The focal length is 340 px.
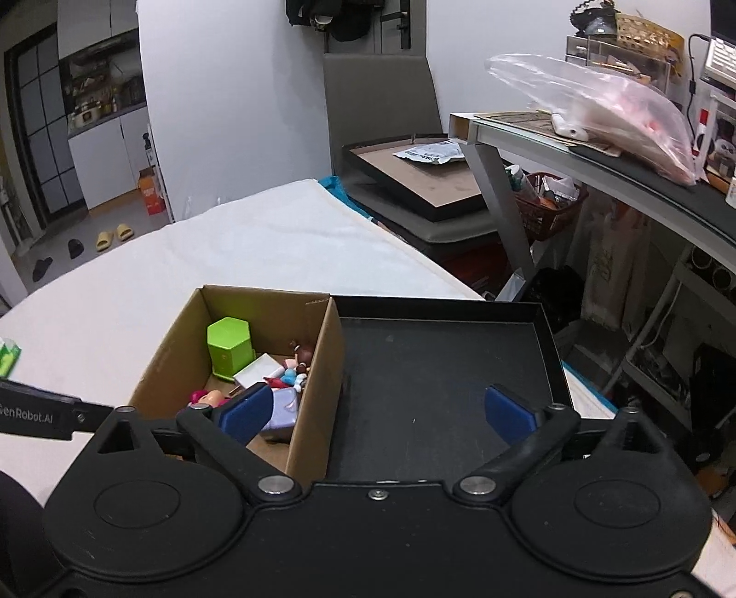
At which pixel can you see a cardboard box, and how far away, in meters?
[318, 396], 0.271 meters

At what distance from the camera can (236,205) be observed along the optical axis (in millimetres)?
763

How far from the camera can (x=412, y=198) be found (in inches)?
27.74

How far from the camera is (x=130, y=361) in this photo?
0.39 m

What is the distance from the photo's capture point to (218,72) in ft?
4.00

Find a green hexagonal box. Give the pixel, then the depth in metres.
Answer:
(229,346), 0.328 metres

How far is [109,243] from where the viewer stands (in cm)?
161.9

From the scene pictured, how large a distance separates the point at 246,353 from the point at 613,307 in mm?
671

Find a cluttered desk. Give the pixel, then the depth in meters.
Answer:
[598, 157], 0.297 meters

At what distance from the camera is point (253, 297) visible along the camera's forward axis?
343mm

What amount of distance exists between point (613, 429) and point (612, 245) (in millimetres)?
652

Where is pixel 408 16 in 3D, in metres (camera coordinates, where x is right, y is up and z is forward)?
(0.109, 1.029, 0.910)

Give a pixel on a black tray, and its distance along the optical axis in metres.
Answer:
[437,377], 0.372 metres

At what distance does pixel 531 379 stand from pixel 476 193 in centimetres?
55.5

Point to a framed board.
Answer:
[414,180]

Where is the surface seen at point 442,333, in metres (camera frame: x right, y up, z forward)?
(0.080, -0.038, 0.421)

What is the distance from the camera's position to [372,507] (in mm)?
52

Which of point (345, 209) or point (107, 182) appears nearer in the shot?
point (345, 209)

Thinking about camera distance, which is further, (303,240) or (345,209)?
(345,209)

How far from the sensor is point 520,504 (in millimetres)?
48

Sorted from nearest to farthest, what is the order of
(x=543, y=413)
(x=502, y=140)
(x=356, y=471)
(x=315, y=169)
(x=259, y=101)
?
(x=543, y=413) → (x=356, y=471) → (x=502, y=140) → (x=259, y=101) → (x=315, y=169)

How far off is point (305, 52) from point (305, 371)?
1715 millimetres
